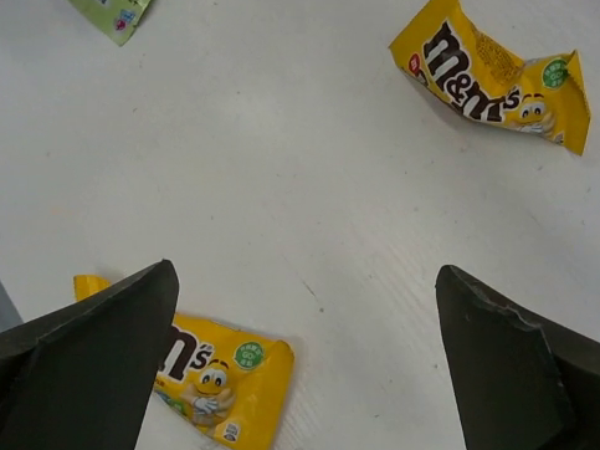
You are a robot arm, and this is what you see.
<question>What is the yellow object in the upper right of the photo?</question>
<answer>It is a packet of M&M's candy.</answer>
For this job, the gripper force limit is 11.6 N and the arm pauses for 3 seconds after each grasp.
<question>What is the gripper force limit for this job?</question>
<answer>11.6 N</answer>
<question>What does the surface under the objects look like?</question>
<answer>It is a plain, off-white flat surface with a few small specks and marks.</answer>
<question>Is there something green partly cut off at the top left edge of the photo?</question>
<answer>Yes, part of a green object shows at the top left edge.</answer>
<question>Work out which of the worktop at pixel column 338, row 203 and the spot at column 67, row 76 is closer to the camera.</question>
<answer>the worktop at pixel column 338, row 203</answer>
